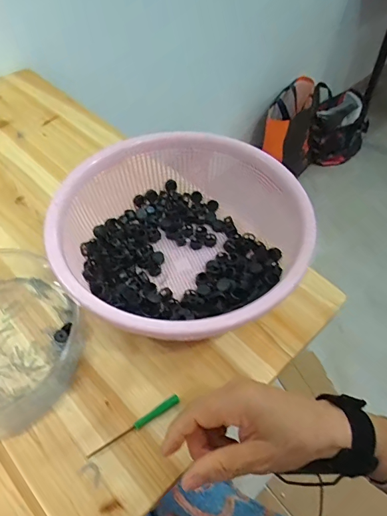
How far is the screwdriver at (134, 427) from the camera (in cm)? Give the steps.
Opposite edges: (89, 458), (177, 396)
Real size parallel to the image plane ≈ 10.6 cm
Size in the image = √((177 − 89)² + (458 − 396)²) = 108 px
Focal length ≈ 390 px
Distance = focal length × real size / size in the image = 390 × 10.6 / 108 = 38.3 cm
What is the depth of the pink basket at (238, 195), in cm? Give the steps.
Opposite edges: (44, 236), (316, 236)
Real size parallel to the image plane ≈ 31.8 cm
Size in the image = 316 − 44 = 272 px
Distance = focal length × real size / size in the image = 390 × 31.8 / 272 = 45.6 cm
